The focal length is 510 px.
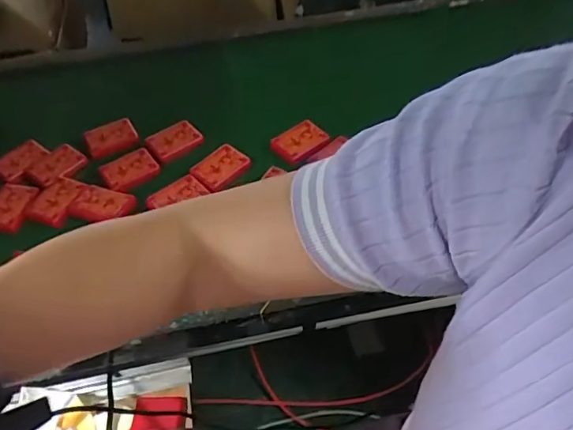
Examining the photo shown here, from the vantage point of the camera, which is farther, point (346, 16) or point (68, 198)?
point (346, 16)

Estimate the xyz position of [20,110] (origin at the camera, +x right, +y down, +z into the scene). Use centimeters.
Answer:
(-59.6, -23.5, 113.9)

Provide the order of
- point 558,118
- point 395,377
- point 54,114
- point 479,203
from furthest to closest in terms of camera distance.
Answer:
point 395,377
point 54,114
point 479,203
point 558,118

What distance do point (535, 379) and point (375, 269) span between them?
0.09m

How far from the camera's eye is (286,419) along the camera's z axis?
124.9 cm

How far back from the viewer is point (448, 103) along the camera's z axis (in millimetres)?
239

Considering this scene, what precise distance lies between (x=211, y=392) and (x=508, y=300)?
1.14 meters

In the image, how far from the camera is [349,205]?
263mm

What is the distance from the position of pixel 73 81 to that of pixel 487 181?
102.9cm

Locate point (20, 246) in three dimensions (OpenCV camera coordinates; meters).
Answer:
(-0.361, 0.042, 0.688)

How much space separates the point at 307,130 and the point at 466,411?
1.945ft

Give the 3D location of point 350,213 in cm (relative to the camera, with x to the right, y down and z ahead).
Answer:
(3.3, -0.1, 26.3)

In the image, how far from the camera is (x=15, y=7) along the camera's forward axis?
67.20 inches

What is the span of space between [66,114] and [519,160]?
117.8 cm

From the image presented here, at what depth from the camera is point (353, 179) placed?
0.870 ft

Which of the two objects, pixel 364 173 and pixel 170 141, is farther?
pixel 170 141

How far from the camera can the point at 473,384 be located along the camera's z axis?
0.24 metres

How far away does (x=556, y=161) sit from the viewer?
0.657 ft

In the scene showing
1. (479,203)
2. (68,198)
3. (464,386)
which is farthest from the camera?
(68,198)

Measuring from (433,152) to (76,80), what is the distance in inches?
39.17

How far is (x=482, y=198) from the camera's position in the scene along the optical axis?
8.69 inches

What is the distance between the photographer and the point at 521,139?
20.9 centimetres

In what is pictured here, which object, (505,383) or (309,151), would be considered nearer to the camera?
(505,383)
